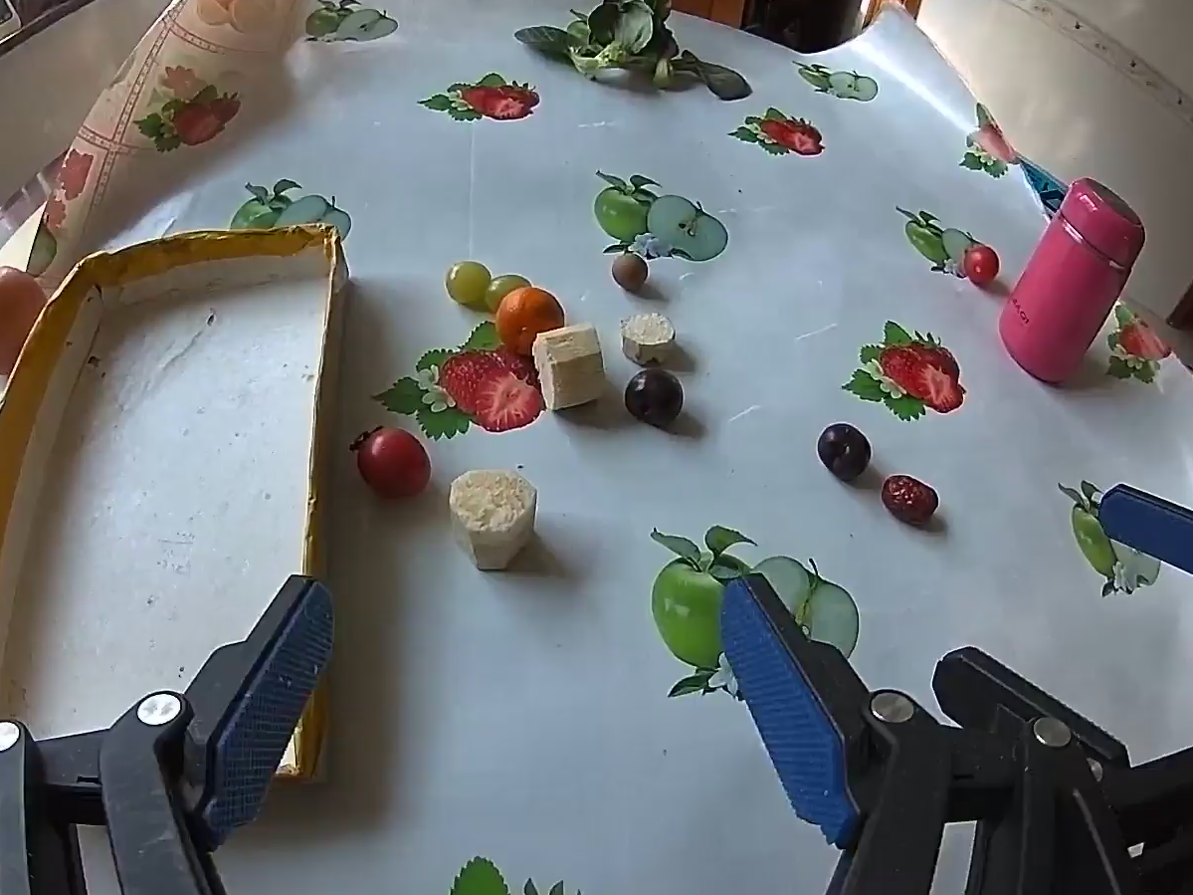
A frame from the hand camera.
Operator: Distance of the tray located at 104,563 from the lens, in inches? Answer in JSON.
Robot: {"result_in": 9.6}
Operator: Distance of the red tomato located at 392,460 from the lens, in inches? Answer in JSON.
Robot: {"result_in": 10.3}
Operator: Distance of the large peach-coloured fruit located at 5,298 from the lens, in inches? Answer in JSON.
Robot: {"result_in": 11.6}
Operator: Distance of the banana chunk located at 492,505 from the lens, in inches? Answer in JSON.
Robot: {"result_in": 9.3}
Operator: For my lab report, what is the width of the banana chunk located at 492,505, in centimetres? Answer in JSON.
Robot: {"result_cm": 3.1}
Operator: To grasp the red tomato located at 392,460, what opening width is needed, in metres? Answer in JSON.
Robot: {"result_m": 0.030}
